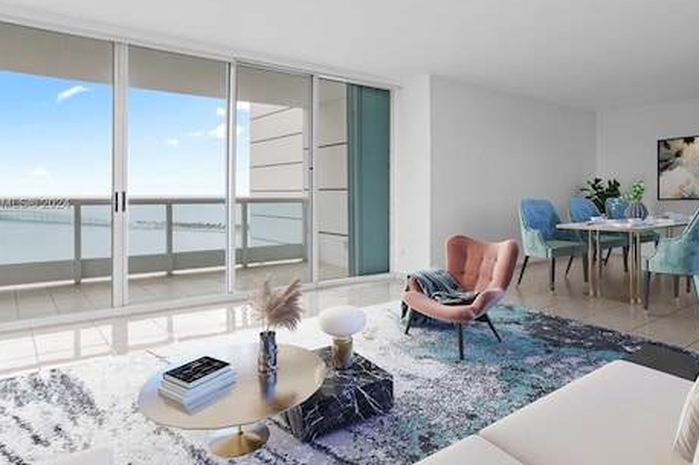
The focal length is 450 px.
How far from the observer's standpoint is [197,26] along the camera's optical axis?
158 inches

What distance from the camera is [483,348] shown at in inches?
127

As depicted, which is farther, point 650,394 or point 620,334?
point 620,334

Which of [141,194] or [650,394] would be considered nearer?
[650,394]

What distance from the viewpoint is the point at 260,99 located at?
5396 mm

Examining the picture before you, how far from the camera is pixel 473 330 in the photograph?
12.0 feet

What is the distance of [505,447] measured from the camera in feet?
4.49

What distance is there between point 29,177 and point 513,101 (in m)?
6.11

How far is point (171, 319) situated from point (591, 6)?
4449 millimetres

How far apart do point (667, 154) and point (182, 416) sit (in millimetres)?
8003

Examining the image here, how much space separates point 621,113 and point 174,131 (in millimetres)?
7245

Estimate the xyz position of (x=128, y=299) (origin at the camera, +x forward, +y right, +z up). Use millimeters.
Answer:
(4469, -2133, -639)

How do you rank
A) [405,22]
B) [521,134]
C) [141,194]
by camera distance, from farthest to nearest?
[521,134], [141,194], [405,22]

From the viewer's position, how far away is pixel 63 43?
4.02 m

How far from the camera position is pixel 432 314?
3.21m

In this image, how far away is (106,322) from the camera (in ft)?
13.3

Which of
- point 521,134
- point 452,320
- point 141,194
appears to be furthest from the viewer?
point 521,134

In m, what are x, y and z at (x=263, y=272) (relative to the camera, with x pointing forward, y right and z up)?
(5.73, -1.08, -0.49)

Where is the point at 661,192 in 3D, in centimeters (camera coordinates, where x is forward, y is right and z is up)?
(710, 508, 65)

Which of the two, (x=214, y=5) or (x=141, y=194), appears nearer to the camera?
(x=214, y=5)

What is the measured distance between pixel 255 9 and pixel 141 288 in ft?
10.6

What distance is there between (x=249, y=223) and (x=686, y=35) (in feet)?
16.4

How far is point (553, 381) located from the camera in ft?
8.77
